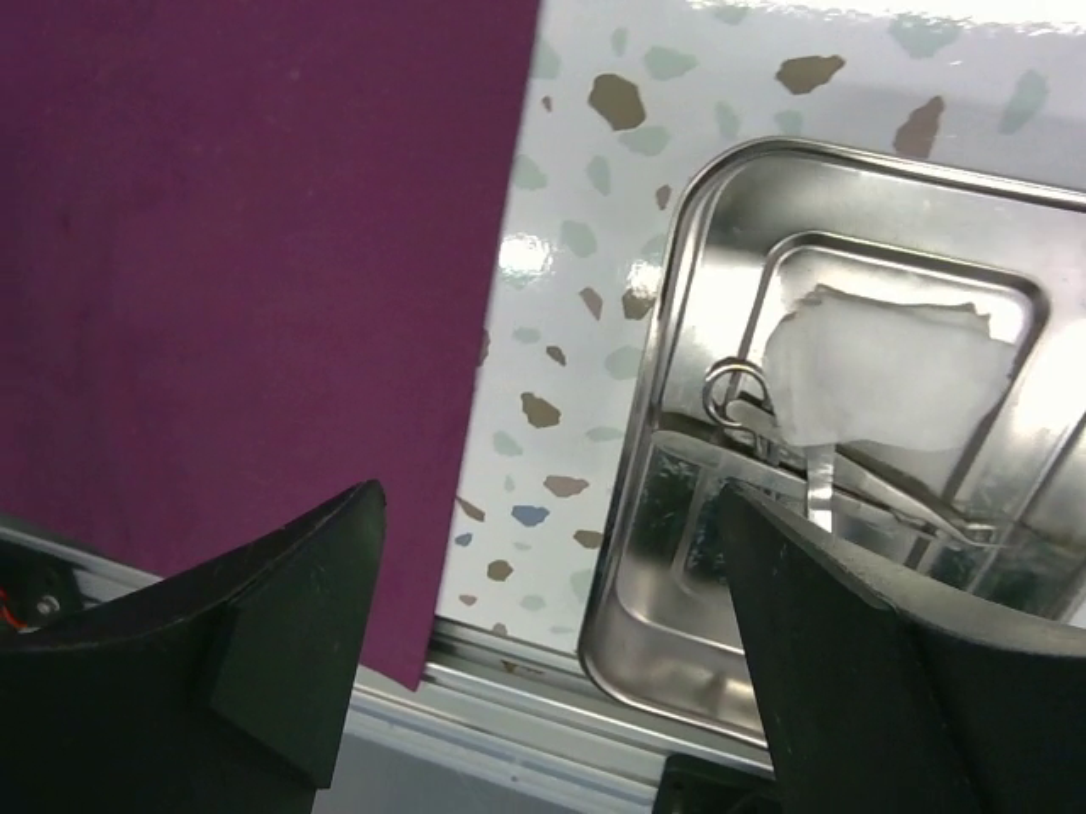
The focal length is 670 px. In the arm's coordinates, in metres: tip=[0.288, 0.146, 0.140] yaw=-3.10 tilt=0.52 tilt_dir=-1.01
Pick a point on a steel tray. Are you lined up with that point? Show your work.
Steel tray: pixel (654, 509)
Where the gripper would land: (644, 330)
Gap right in the picture ≈ 0.007 m
Gap up in the picture ≈ -0.084 m
Picture right, in the arm's axes = (cos(yaw), sin(yaw)) = (cos(-3.10), sin(-3.10)) = (-0.999, -0.042)
Picture up, in the arm's axes = (-sin(yaw), cos(yaw)) = (0.042, -0.999)
Move = gap right × picture right + gap up × picture up = 0.007 × (-0.999, -0.042) + (-0.084) × (0.042, -0.999) = (-0.011, 0.084) m
New position = tip + move = (0.288, 0.146) + (-0.011, 0.084) = (0.277, 0.230) m
Length of the move = √((-0.011)² + 0.084²) = 0.085 m
Lined up (within 0.02 m)? 0.085 ≥ 0.02, so no
